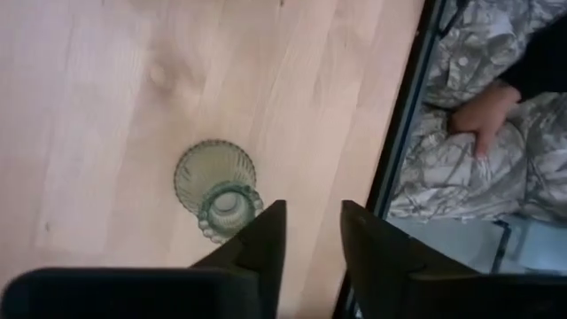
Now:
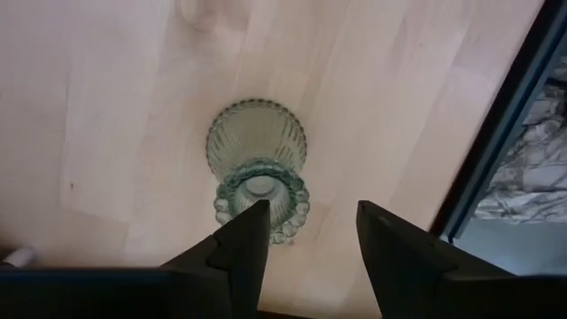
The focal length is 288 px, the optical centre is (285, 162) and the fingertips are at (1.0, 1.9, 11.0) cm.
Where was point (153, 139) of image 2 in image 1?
[127, 180]
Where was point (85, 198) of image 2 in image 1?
[63, 236]
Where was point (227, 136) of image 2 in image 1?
[194, 168]
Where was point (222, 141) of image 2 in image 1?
[190, 173]
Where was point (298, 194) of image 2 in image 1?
[255, 203]
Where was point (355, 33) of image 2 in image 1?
[285, 86]
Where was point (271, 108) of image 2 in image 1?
[226, 146]
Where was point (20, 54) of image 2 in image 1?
[10, 115]
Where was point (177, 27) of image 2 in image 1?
[148, 89]
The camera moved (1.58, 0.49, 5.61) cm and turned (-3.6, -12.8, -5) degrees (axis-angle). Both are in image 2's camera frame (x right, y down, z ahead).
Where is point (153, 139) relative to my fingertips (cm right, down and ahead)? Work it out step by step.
Match in image 1: (127, 180)
Lens distortion: small
Without the rotation = (127, 180) rotated by (3.6, 12.8, 5) degrees = (203, 151)
Shift in x = 203 - 153 = 50 px
Pixels from centre = 203 - 285 = -82 px
Depth = (focal length * move right - pixels from centre * move ahead) / shift = (288 * 1.58 - (-82) * 5.61) / 50 = (455.04 - (-460.02)) / 50 = 915.06 / 50 = 18.3 cm
Right of the camera = (x - centre x) * depth / focal length = (153 - 285) * 18.3 / 288 = -8.4 cm
Down from the camera = (y - centre y) * depth / focal length = (139 - 162) * 18.3 / 288 = -1.5 cm
From the fingertips = (right, down, depth) - fingertips = (-8.4, -1.5, 18.3) - (1.0, 1.9, 11.0) = (-9.4, -3.4, 7.3) cm
Between the fingers? no
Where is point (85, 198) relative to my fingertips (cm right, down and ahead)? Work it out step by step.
Match in image 1: (63, 236)
Lens distortion: small
Without the rotation = (63, 236) rotated by (3.6, 12.8, 5) degrees = (150, 195)
Shift in x = 150 - 85 = 65 px
Pixels from centre = 150 - 285 = -135 px
Depth = (focal length * move right - pixels from centre * move ahead) / shift = (288 * 1.58 - (-135) * 5.61) / 65 = (455.04 - (-757.35)) / 65 = 1212.39 / 65 = 18.7 cm
Right of the camera ~ -13.2 cm
Down from the camera ~ 2.4 cm
From the fingertips = (right, down, depth) - fingertips = (-13.2, 2.4, 18.7) - (1.0, 1.9, 11.0) = (-14.2, 0.5, 7.7) cm
Between the fingers? no
